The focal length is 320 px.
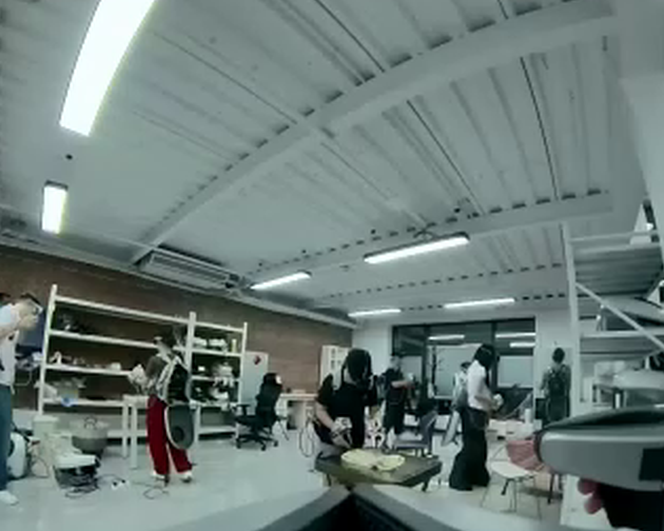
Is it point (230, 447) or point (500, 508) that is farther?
point (230, 447)

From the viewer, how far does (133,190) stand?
3033 mm

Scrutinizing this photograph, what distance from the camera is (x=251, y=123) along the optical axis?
225.0 cm

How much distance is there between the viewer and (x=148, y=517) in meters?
1.715

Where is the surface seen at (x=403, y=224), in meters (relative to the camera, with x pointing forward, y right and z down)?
(3.573, 0.799, -0.474)

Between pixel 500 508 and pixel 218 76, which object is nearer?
pixel 218 76

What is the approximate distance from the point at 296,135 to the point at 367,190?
101.7 cm

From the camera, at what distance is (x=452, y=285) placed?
16.901ft

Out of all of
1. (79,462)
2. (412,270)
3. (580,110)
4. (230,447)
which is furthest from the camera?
(412,270)

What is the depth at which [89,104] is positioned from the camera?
1.437 metres

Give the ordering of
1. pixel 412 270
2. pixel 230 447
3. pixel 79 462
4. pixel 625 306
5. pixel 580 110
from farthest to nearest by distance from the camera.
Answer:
pixel 412 270
pixel 230 447
pixel 79 462
pixel 580 110
pixel 625 306

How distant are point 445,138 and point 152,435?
364.9 centimetres

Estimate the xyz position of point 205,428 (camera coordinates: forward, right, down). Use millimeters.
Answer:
(4419, -2053, 2528)

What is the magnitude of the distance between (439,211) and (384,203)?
577mm

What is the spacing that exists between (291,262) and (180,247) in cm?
166.2

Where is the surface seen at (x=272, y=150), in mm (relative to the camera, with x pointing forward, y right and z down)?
(2330, -429, -850)

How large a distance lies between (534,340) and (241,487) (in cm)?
506.5

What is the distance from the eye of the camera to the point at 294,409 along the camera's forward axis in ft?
19.854

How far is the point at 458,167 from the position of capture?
8.267 feet

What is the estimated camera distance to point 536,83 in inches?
63.95

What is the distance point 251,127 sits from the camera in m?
2.299

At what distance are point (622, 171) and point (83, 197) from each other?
5093 mm

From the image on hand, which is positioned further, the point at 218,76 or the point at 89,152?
the point at 89,152
